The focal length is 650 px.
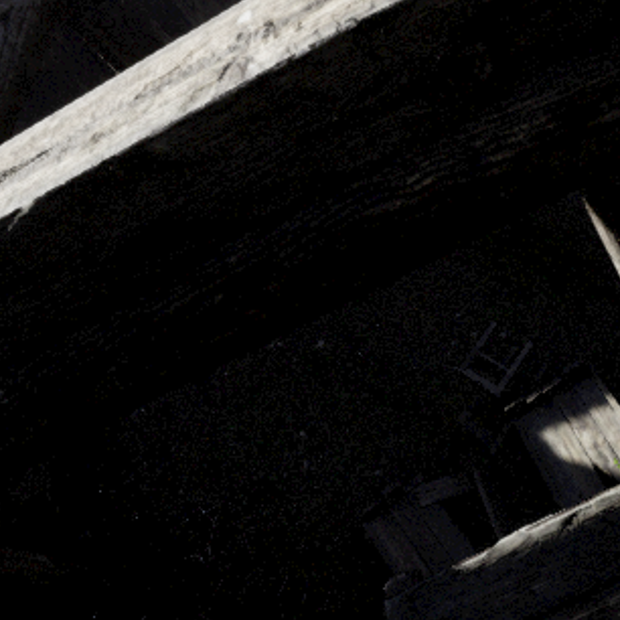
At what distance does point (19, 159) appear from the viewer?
6.47 ft

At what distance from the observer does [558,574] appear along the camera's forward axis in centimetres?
343

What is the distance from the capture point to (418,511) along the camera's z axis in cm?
650

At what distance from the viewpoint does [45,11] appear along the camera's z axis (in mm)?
3734

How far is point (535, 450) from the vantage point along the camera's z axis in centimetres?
599
